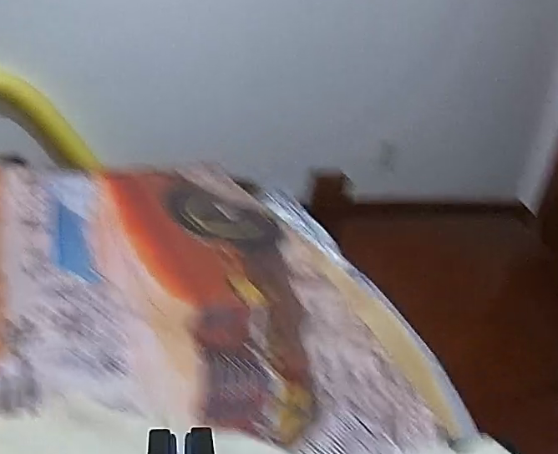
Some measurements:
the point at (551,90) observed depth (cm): 197
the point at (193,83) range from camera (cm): 140
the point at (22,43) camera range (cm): 114
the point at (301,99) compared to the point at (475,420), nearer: point at (475,420)
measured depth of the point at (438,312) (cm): 154
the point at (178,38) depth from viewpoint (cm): 132
